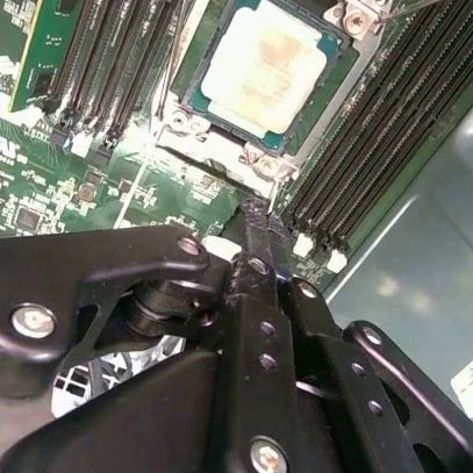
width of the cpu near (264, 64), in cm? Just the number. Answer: 4.4
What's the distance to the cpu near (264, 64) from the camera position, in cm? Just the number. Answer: 19.1
